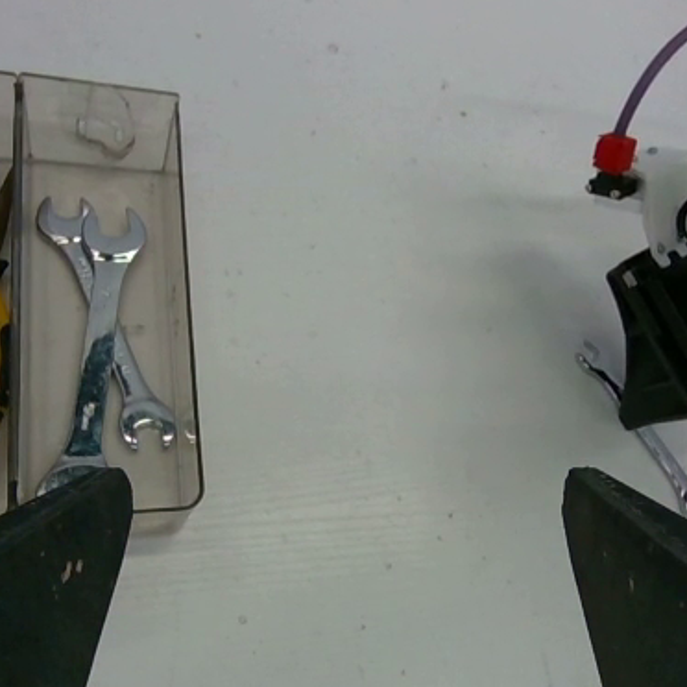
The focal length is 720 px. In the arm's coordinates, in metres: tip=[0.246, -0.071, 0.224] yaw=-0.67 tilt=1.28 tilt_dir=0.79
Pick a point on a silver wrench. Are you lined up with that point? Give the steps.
Silver wrench: pixel (111, 253)
Spot straight below the gripper: (196, 601)
Offset right in the picture ≈ -0.063 m
Offset up in the picture ≈ 0.184 m
Picture right, in the arm's axes = (cos(yaw), sin(yaw)) = (cos(-0.67), sin(-0.67)) = (0.784, -0.621)
Picture up, in the arm's axes = (-sin(yaw), cos(yaw)) = (0.621, 0.784)
Move = offset right × picture right + offset up × picture up = -0.063 × (0.784, -0.621) + 0.184 × (0.621, 0.784) = (0.065, 0.183) m
Goal = tip + move = (0.246, -0.071) + (0.065, 0.183) = (0.311, 0.112) m
Distance to move = √(0.065² + 0.183²) = 0.194 m
Lined up (within 0.02 m)? 0.194 ≥ 0.02, so no
